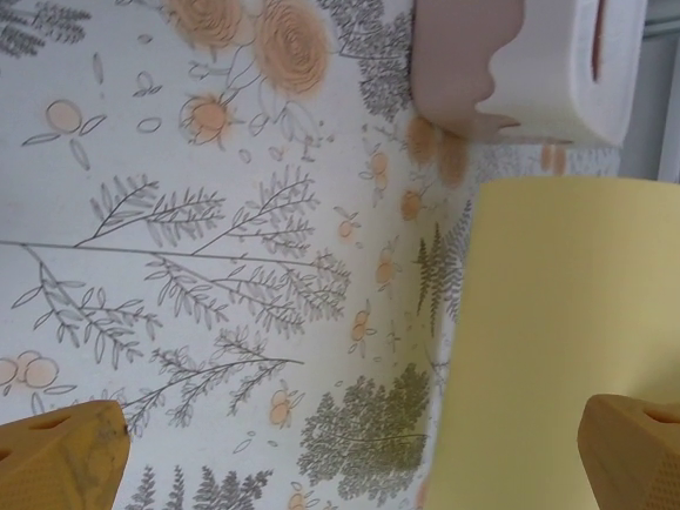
[request] The spot at pixel (341, 222) vs the spot at pixel (608, 387): is the first one farther from the camera?
[reply] Yes.
[request] What distance separates the spot at pixel (615, 25) from the camera?
[reply] I'd say 0.255 m.
[request] Distance from the spot at pixel (207, 256) to the spot at pixel (608, 387)?
[reply] It comes to 0.167 m.
[request] Give the depth of the spot at pixel (329, 136) relative to the camera.
[reply] Around 0.218 m.
[request] I want to know how far the spot at pixel (615, 25) is from the spot at pixel (523, 109).
[reply] Looks like 0.096 m.
